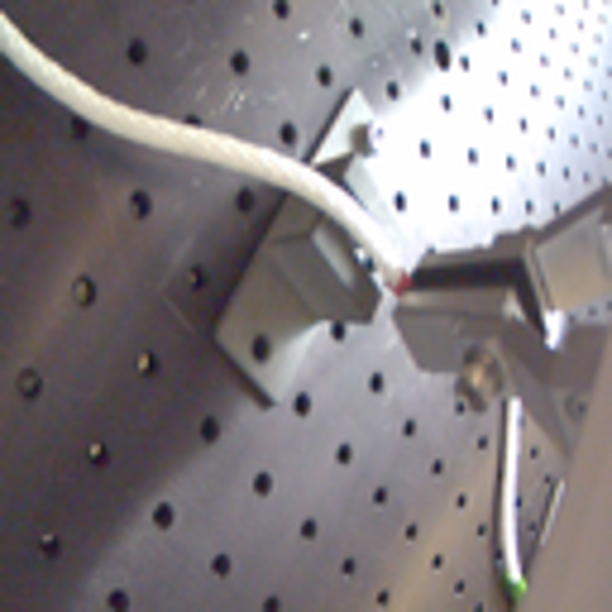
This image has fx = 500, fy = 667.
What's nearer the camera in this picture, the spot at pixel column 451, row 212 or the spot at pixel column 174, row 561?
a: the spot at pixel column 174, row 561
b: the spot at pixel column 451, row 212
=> a
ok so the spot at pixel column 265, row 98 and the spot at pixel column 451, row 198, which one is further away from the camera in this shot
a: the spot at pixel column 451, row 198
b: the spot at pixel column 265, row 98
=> a
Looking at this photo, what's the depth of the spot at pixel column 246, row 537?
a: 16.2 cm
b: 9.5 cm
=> a
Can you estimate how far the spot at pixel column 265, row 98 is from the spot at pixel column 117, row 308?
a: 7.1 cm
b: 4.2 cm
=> a
